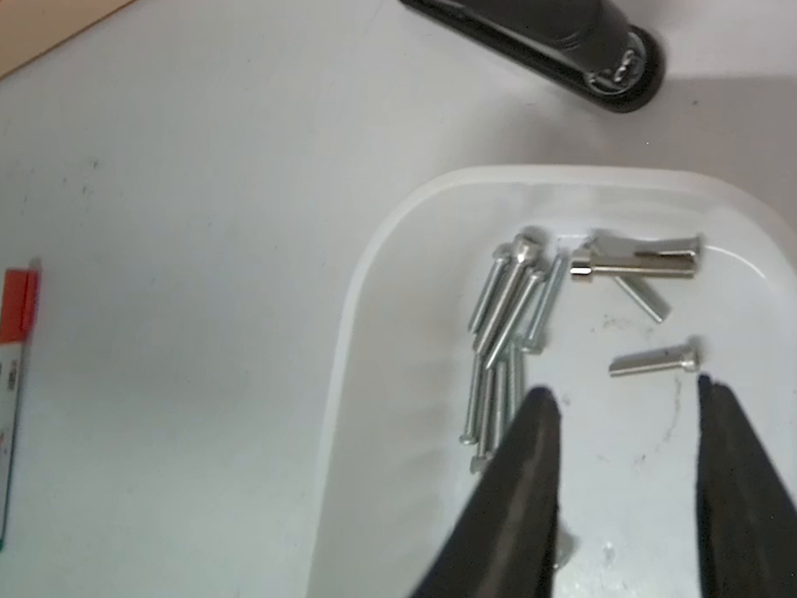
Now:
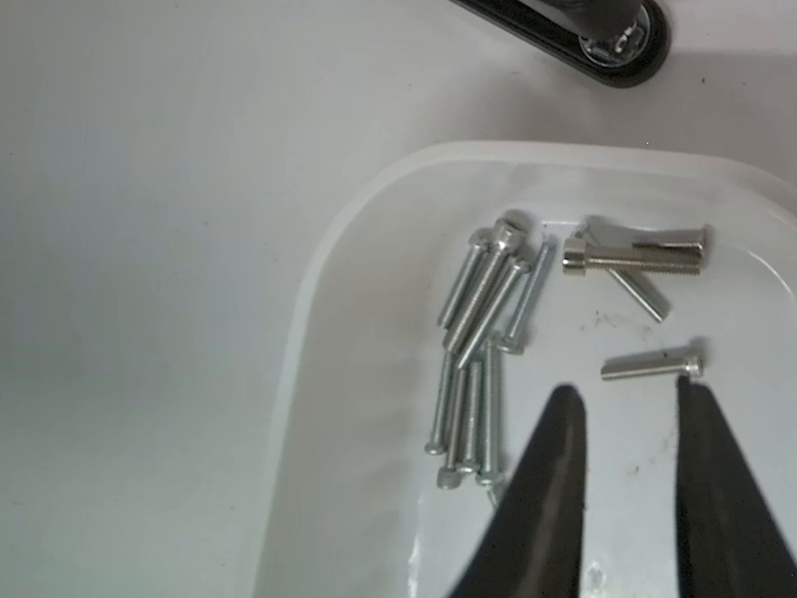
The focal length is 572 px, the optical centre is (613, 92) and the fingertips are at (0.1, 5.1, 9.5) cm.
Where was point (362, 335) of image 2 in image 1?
[401, 340]
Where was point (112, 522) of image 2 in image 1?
[203, 508]
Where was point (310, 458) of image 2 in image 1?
[355, 444]
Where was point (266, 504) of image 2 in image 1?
[318, 481]
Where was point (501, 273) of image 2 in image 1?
[521, 283]
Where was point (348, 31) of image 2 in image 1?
[389, 74]
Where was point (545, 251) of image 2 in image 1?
[559, 262]
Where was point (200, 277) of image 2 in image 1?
[271, 295]
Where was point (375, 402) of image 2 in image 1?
[414, 399]
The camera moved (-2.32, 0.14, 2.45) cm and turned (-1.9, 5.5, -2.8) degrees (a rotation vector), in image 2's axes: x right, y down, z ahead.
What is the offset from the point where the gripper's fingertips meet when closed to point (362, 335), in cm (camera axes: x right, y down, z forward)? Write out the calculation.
In image 1: (401, 340)
Lens distortion: small
With the camera's turn undone = (401, 340) rotated by (1.9, -5.5, 2.8) degrees = (328, 315)
Shift in x = 328 - 362 = -34 px
Pixels from centre = 328 - 613 = -285 px
Depth = (focal length * move right - pixels from centre * move ahead) / shift = (572 * (-2.32) - (-285) * 2.45) / (-34) = (-1327.04 - (-698.25)) / (-34) = -628.79 / (-34) = 18.5 cm
Right of the camera ~ -8.2 cm
Down from the camera ~ 7.4 cm
From the fingertips = (right, down, depth) - fingertips = (-8.2, 7.4, 18.5) - (0.1, 5.1, 9.5) = (-8.3, 2.3, 9.0) cm
Would closing now pinch that exact spot? no
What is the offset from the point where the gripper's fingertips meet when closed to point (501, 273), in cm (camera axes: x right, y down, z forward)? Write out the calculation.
In image 1: (521, 283)
Lens distortion: small
With the camera's turn undone = (521, 283) rotated by (1.9, -5.5, 2.8) degrees = (456, 260)
Shift in x = 456 - 501 = -45 px
Pixels from centre = 456 - 613 = -157 px
Depth = (focal length * move right - pixels from centre * move ahead) / shift = (572 * (-2.32) - (-157) * 2.45) / (-45) = (-1327.04 - (-384.65)) / (-45) = -942.39 / (-45) = 20.9 cm
Right of the camera ~ -4.1 cm
Down from the camera ~ 6.2 cm
From the fingertips = (right, down, depth) - fingertips = (-4.1, 6.2, 20.9) - (0.1, 5.1, 9.5) = (-4.2, 1.1, 11.4) cm
Would closing now pinch that exact spot? no
